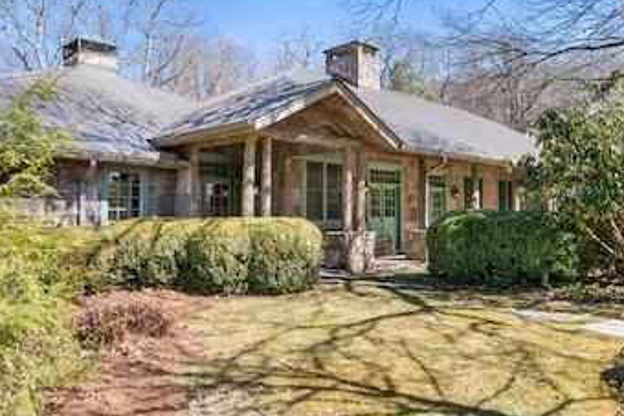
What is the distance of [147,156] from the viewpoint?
459 inches

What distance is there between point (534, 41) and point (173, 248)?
6955 mm

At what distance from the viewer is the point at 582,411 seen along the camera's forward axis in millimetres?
4277

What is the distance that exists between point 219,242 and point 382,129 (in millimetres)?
5067

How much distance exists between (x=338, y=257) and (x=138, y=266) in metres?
4.66

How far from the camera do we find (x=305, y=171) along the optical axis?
46.7 ft

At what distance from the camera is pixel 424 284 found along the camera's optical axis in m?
10.2

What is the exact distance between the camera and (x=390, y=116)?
54.5 feet

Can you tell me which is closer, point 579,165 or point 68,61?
point 579,165

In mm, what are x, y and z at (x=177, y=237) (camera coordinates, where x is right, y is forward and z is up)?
(-2230, 8989, -473)

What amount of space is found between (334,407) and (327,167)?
1064 cm

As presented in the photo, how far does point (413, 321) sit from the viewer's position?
7.02 metres

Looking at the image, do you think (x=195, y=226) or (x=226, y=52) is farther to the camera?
(x=226, y=52)

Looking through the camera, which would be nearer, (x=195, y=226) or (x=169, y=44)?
(x=195, y=226)

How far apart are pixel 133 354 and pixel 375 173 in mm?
10899

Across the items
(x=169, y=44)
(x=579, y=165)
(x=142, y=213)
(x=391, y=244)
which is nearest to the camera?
(x=579, y=165)

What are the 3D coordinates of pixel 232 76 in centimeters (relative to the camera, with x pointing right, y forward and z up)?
(-510, 3445, 847)

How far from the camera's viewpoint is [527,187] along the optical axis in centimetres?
941

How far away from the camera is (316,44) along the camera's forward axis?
1340 inches

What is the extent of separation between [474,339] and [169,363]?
3.31 m

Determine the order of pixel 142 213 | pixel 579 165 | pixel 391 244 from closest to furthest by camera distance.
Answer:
pixel 579 165 < pixel 142 213 < pixel 391 244

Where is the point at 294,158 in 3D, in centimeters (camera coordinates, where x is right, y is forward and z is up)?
(-45, 1391, 129)

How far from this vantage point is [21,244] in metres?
4.32
